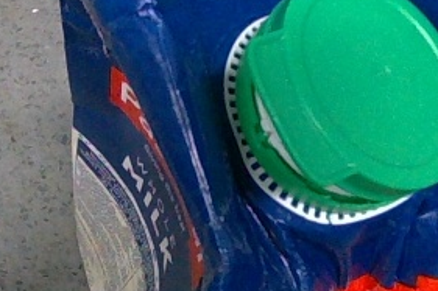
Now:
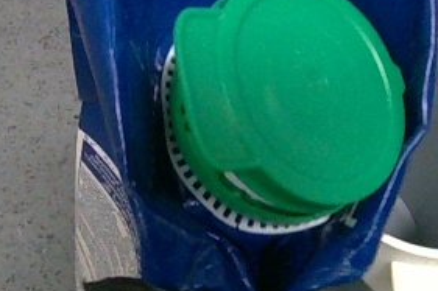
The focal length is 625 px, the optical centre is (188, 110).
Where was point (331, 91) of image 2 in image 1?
moved
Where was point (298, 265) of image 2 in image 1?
on the gripper
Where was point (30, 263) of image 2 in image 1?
hidden
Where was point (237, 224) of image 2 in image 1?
on the gripper
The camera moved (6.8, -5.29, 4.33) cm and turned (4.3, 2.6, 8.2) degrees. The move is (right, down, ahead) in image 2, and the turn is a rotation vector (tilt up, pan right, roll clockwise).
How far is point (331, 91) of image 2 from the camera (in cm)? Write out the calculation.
Same point in image 1: it moved, so can't triangulate
Depth ≈ 7.5 cm
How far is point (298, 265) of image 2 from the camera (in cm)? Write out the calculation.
Same point in image 1: it moves with the camera, so can't triangulate
Depth ≈ 8.1 cm
